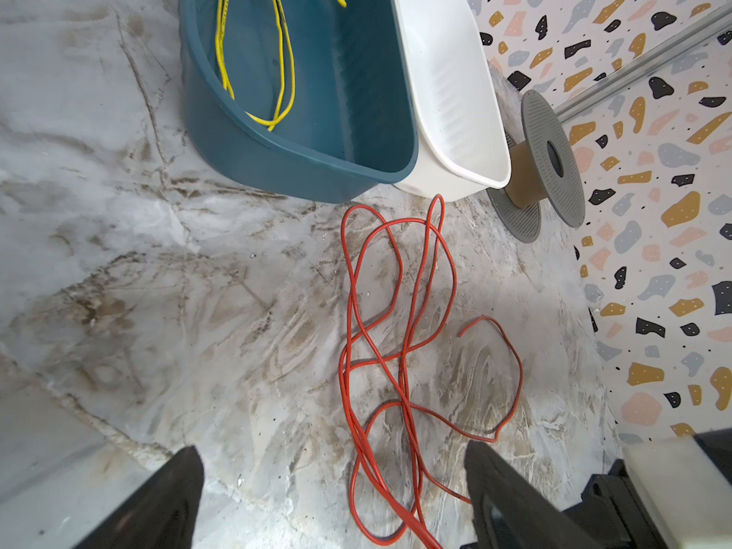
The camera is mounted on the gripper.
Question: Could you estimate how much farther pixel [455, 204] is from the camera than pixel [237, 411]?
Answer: ~230 millimeters

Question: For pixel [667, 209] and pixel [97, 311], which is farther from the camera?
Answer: Pixel [667, 209]

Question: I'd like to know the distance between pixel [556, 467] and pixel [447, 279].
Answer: ~283 millimeters

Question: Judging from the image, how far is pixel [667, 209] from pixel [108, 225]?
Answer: ~873 millimeters

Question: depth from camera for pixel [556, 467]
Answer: ~413 millimeters

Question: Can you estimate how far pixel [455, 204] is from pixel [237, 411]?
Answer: ~333 millimeters

